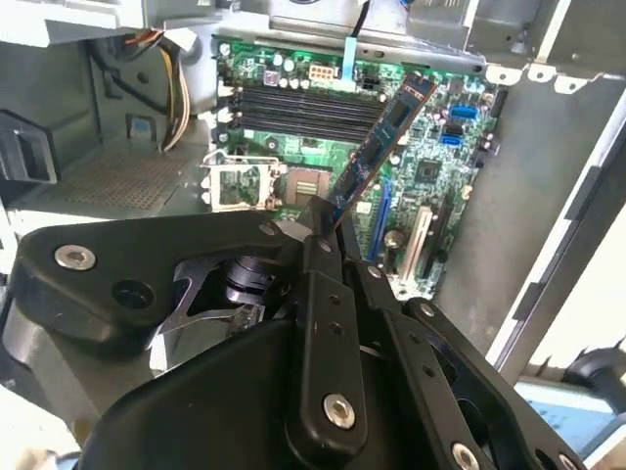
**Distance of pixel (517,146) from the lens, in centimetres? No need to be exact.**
31 cm

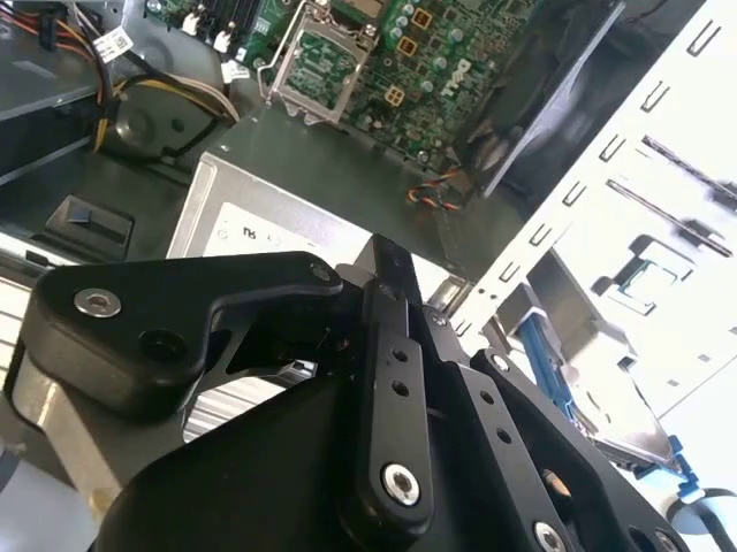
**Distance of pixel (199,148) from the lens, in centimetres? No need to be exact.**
35 cm

